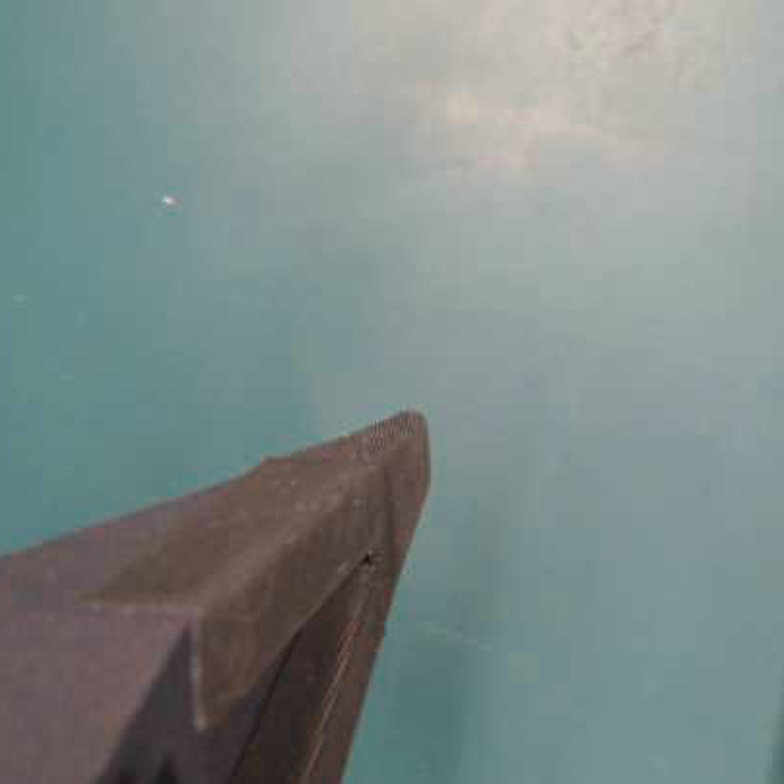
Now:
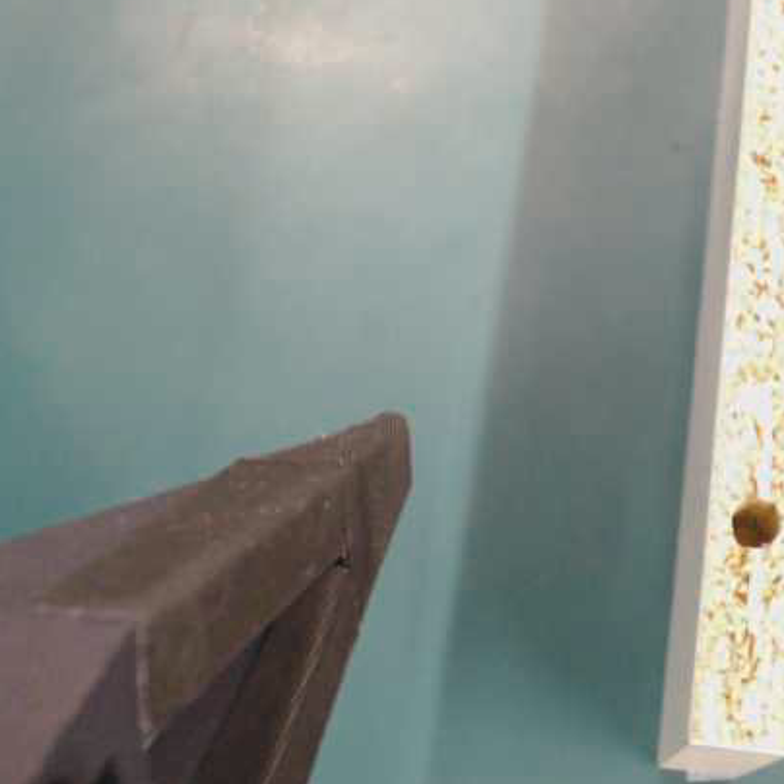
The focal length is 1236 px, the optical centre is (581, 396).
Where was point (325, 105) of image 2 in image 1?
[660, 214]
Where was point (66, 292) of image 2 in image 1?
[375, 391]
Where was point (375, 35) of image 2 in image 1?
[717, 143]
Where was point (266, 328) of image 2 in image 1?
[587, 454]
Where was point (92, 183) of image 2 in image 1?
[409, 275]
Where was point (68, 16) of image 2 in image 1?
[394, 94]
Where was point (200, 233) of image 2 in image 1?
[521, 341]
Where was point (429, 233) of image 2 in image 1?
[769, 366]
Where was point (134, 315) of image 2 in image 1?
[446, 424]
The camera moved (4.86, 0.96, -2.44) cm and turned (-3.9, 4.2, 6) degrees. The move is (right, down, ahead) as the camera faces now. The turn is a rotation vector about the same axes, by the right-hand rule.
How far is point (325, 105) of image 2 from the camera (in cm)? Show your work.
Match in image 1: (660, 214)
Lens distortion: small
Without the rotation = (660, 214) rotated by (3.9, -4.2, -6) degrees = (546, 125)
Parallax in x = 546 - 325 = 221 px
Pixels from centre = 546 - 581 = -35 px
Depth = (focal length * move right - pixels from centre * move ahead) / parallax = (1236 * 4.86 - (-35) * (-2.44)) / 221 = (6006.96 - 85.4) / 221 = 5921.56 / 221 = 26.8 cm
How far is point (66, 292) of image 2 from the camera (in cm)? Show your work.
Match in image 1: (375, 391)
Lens distortion: small
Without the rotation = (375, 391) rotated by (3.9, -4.2, -6) degrees = (276, 333)
Parallax in x = 276 - 66 = 210 px
Pixels from centre = 276 - 581 = -305 px
Depth = (focal length * move right - pixels from centre * move ahead) / parallax = (1236 * 4.86 - (-305) * (-2.44)) / 210 = (6006.96 - 744.2) / 210 = 5262.76 / 210 = 25.1 cm
